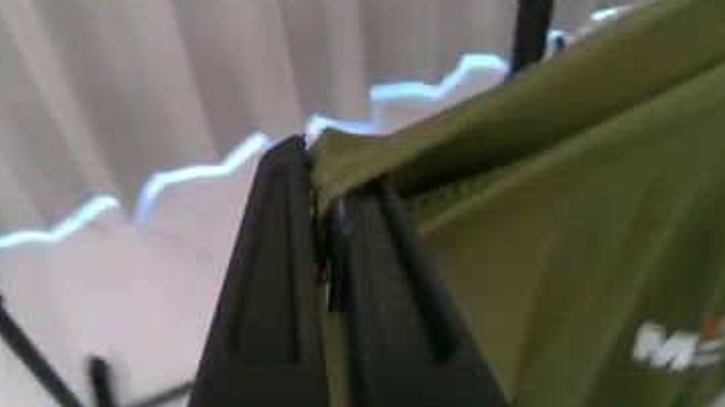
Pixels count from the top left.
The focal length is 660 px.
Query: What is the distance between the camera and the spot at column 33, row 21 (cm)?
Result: 106.9 cm
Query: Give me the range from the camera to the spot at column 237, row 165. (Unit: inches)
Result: 59.7 in
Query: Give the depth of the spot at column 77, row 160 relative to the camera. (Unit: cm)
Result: 133.3 cm
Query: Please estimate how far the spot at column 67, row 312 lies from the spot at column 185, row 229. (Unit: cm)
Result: 29.6 cm
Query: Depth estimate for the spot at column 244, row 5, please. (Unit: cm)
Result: 126.6 cm
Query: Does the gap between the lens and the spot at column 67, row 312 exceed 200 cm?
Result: No
